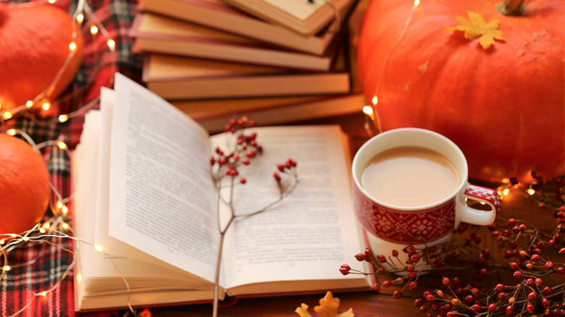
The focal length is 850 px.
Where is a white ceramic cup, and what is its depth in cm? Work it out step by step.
Location: (417, 218)
Edge pixels: (353, 195), (498, 202)
Apparent span = √((498 - 353)² + (202 - 195)²) = 145 px
True span ≈ 11.5 cm
Depth = focal length × true span / apparent span = 850 × 11.5 / 145 = 67.4 cm
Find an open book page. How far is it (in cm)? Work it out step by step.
Location: (161, 182)
Edge pixels: (126, 77), (188, 271)
Apparent span = √((188 - 126)² + (271 - 77)²) = 204 px
True span ≈ 17.5 cm
Depth = focal length × true span / apparent span = 850 × 17.5 / 204 = 72.9 cm
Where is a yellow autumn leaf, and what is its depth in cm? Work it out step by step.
Location: (479, 29)
Edge pixels: (445, 27), (505, 40)
Apparent span = √((505 - 445)² + (40 - 27)²) = 61 px
True span ≈ 5.0 cm
Depth = focal length × true span / apparent span = 850 × 5.0 / 61 = 69.7 cm
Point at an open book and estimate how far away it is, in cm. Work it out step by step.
Location: (182, 213)
Edge pixels: (75, 193), (358, 230)
Apparent span = √((358 - 75)² + (230 - 193)²) = 285 px
True span ≈ 24.4 cm
Depth = focal length × true span / apparent span = 850 × 24.4 / 285 = 72.8 cm
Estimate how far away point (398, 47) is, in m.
0.728
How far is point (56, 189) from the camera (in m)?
0.791
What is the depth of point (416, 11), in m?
0.728
